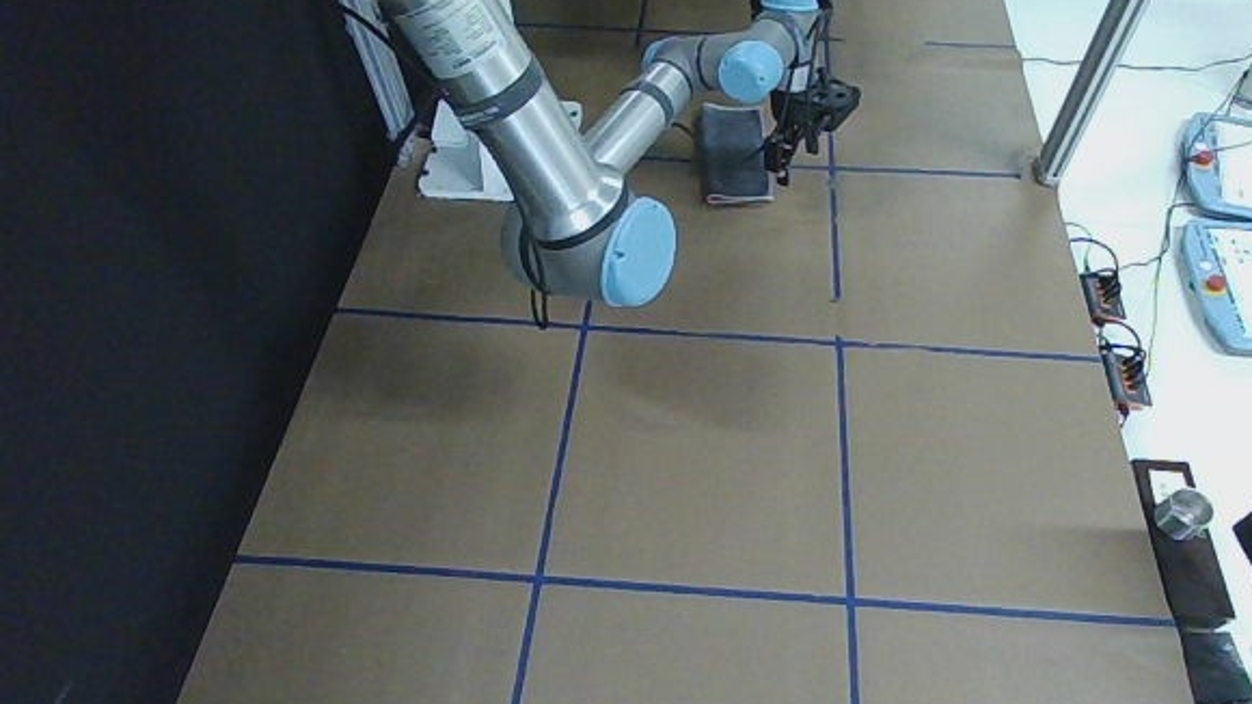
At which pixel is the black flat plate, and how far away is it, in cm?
(1192, 573), 106.4 cm
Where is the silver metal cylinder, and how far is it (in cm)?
(1184, 512), 108.5 cm
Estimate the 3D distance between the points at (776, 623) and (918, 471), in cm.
29.6
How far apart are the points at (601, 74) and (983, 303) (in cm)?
87.7
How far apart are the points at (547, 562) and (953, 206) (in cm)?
92.2
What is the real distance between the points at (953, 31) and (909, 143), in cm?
38.9
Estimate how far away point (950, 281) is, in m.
1.31
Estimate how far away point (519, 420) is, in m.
1.15
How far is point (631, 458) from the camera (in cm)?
112.0
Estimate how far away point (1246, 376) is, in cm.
132.2
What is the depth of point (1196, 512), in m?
1.09
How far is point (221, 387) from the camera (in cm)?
113.6
